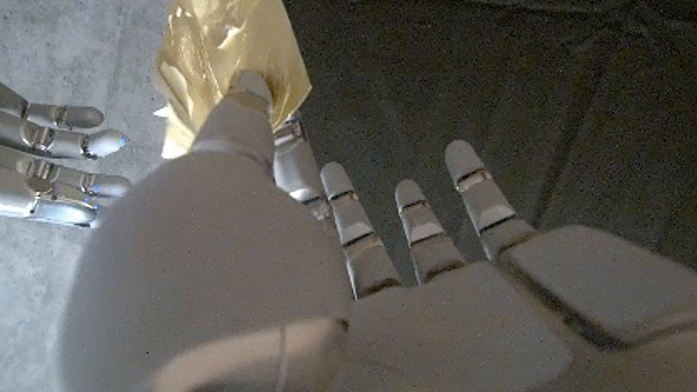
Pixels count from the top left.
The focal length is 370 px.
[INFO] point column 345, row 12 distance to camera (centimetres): 66
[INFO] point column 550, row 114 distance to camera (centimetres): 46
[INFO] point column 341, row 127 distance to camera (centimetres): 66
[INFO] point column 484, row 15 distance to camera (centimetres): 51
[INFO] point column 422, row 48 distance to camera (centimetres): 56
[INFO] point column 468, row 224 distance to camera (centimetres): 51
